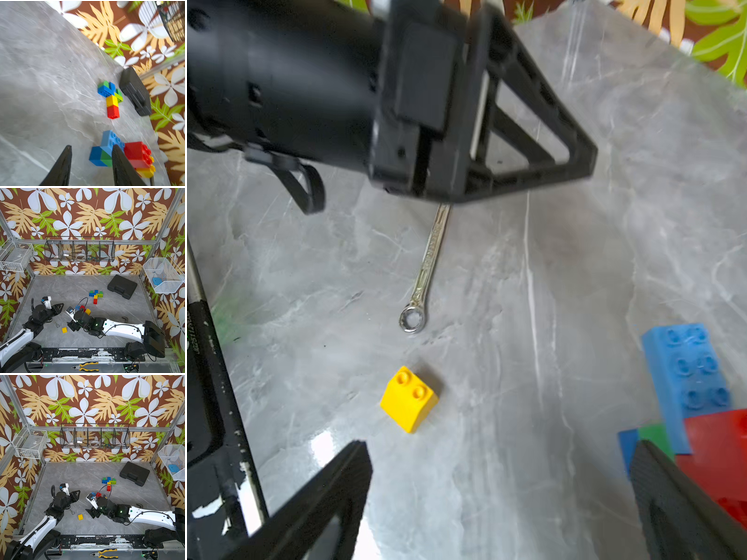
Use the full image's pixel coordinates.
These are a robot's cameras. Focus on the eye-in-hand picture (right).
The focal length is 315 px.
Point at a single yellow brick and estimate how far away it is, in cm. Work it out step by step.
Location: (409, 398)
Edge pixels: (392, 419), (423, 381)
Apparent span = √((423 - 392)² + (419 - 381)²) = 49 px
Actual span ≈ 3.8 cm
Depth = focal length · actual span / apparent span = 315 · 3.8 / 49 = 24.4 cm
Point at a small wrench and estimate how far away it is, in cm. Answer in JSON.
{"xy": [425, 272], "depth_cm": 30.4}
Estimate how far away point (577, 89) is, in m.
0.452
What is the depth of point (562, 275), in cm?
31.4
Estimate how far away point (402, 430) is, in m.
0.248
